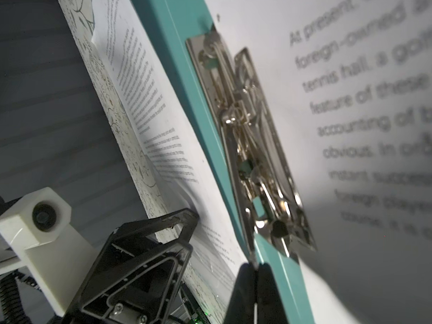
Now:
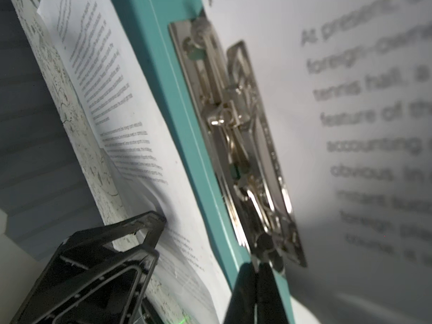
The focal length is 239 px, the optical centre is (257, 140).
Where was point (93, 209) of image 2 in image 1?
[138, 203]
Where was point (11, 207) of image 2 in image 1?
[73, 200]
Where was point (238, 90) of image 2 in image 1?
moved
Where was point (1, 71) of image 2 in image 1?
[62, 85]
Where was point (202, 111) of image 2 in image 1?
moved
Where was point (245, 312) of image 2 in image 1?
on the gripper
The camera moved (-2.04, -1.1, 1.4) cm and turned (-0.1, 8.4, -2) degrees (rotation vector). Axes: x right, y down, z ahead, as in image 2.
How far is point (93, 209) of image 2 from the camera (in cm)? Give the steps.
Match in image 1: (138, 203)
Lens distortion: small
Corrected for the turn = (138, 203) rotated by (0.1, -8.4, 2) degrees = (88, 203)
Shift in y = 203 − 209 = -6 px, too small to triangulate
Estimated depth ≈ 57.3 cm
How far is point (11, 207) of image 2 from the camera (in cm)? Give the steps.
Match in image 1: (73, 200)
Lens distortion: small
Corrected for the turn = (73, 200) rotated by (0.1, -8.4, 2) degrees = (7, 200)
Shift in y = 200 − 207 = -7 px, too small to triangulate
Estimated depth ≈ 46.8 cm
